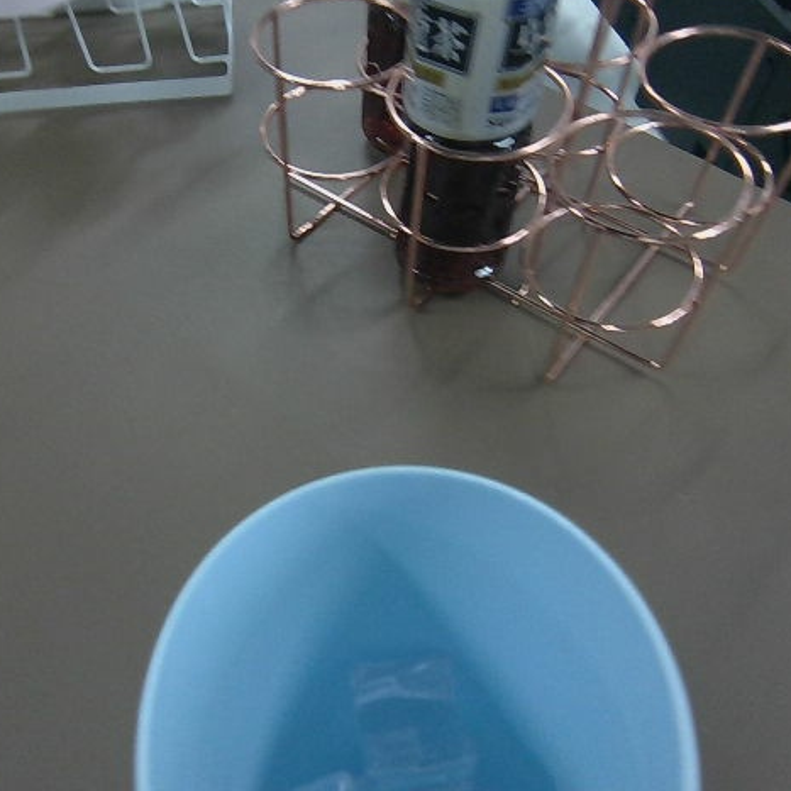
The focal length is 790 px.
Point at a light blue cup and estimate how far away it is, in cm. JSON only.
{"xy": [385, 563], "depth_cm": 16.3}
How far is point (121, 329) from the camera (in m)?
0.439
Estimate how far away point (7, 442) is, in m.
0.399
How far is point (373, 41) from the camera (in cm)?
45.2
